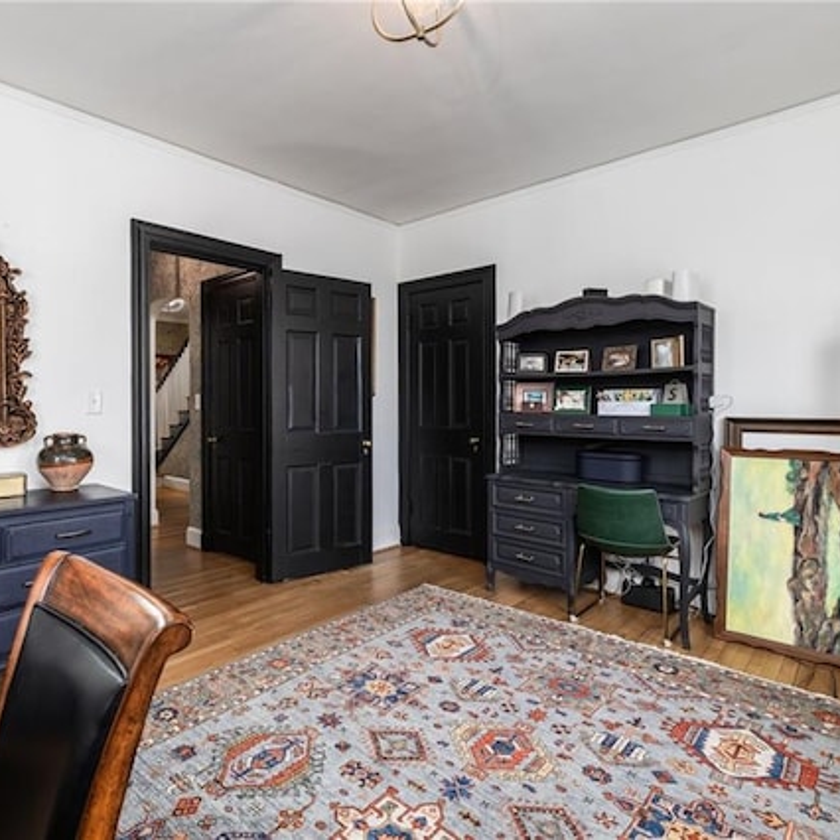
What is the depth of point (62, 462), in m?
2.854
